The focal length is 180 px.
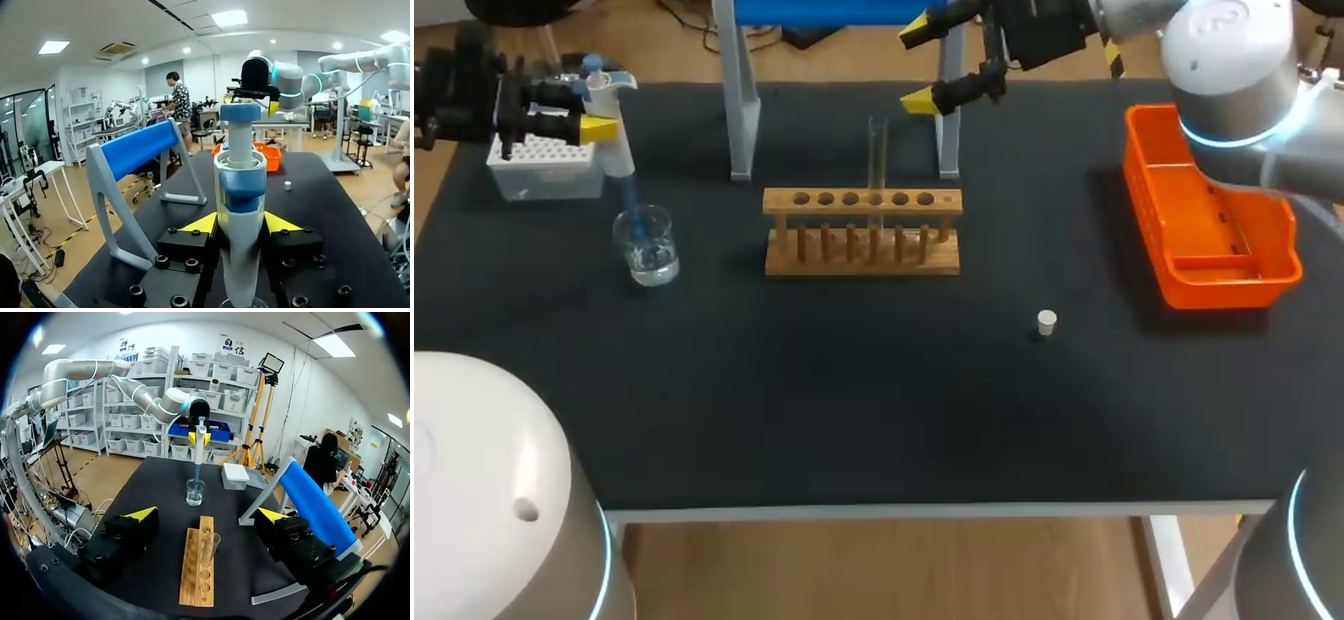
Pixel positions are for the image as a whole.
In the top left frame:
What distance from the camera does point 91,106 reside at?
13.500 feet

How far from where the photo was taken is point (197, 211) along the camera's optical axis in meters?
0.523

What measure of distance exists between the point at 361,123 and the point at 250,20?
109.36 inches

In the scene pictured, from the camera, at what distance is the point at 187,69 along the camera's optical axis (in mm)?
5493

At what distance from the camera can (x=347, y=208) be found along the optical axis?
0.385m

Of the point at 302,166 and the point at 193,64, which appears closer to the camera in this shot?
the point at 302,166

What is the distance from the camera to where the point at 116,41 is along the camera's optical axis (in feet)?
9.674

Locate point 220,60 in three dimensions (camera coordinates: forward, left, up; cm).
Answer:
(499.5, -38.8, 288.8)

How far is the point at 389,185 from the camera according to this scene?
4.452 feet

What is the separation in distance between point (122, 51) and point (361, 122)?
5.236 meters

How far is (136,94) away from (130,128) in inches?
140.30

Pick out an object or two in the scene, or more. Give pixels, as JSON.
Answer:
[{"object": "pipette", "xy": [241, 189]}]

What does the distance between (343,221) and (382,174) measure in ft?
8.395

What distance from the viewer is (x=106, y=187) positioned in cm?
25.6

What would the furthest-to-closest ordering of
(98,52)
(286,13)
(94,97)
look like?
1. (94,97)
2. (98,52)
3. (286,13)

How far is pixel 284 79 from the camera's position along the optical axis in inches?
19.72

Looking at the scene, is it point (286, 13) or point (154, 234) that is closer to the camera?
point (154, 234)

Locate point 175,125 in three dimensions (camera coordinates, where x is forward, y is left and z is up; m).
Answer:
(0.507, 0.085, 0.081)
